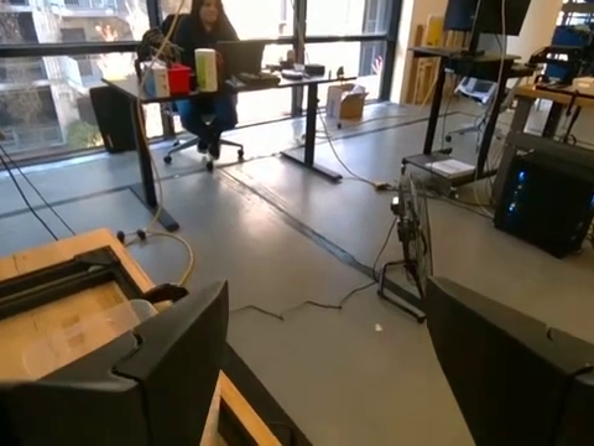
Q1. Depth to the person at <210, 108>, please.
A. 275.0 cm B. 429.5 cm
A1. A

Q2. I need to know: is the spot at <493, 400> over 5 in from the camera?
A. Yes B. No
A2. B

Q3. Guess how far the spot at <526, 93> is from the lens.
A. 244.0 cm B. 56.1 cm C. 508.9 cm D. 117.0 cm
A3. A

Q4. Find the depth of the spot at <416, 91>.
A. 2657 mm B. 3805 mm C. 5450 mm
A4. C

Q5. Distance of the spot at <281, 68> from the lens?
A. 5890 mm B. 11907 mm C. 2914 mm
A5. C

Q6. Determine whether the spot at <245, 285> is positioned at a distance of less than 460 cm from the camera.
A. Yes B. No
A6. A

